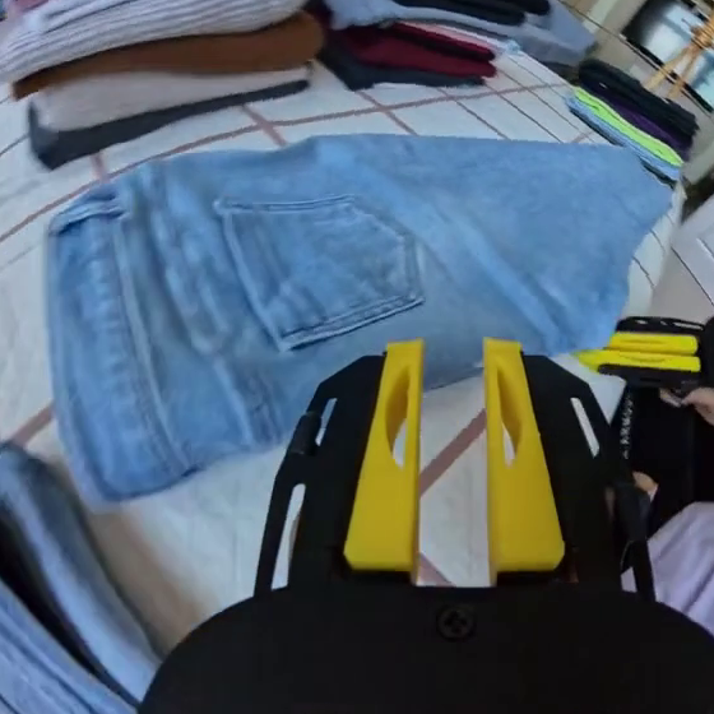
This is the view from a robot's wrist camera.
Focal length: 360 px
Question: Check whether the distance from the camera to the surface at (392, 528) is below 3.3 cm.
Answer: no

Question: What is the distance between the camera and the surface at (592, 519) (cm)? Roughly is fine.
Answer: 6 cm

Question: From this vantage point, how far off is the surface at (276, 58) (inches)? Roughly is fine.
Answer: 17 in

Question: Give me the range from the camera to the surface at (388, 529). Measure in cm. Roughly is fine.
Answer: 7 cm

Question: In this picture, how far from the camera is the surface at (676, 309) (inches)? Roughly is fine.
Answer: 75 in

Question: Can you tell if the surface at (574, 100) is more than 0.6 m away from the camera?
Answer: yes

